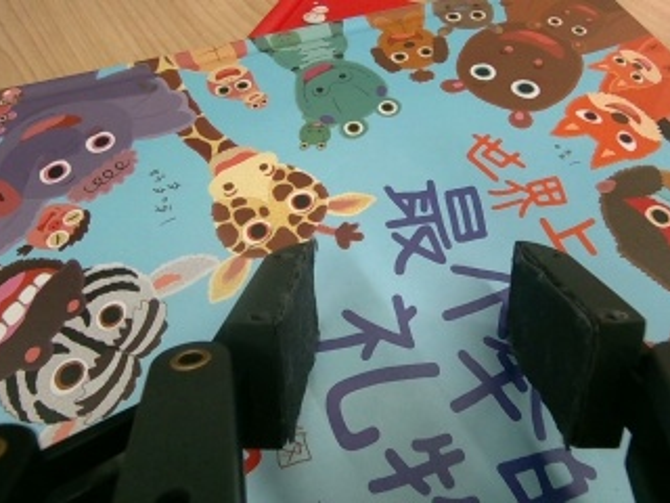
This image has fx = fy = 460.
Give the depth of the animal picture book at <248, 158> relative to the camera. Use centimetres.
Approximately 14.1 centimetres.
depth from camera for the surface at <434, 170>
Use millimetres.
Approximately 133 millimetres.
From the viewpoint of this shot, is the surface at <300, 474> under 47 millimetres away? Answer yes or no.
No.
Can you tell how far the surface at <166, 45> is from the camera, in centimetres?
Approximately 21.0 centimetres.
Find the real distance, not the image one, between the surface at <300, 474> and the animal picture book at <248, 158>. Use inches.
Approximately 3.5 inches.
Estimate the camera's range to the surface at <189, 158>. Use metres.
Approximately 0.143 metres.
